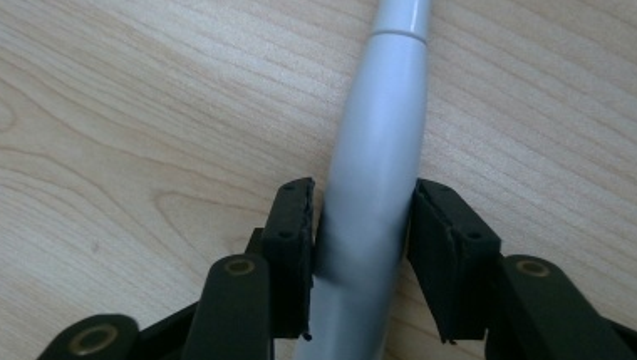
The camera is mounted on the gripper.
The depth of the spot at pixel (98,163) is 12.2 centimetres.
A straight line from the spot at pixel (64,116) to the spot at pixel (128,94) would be 2.3 centimetres long.
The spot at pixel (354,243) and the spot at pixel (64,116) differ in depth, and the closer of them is the spot at pixel (354,243).
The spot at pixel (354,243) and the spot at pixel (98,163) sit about 9.2 centimetres from each other.
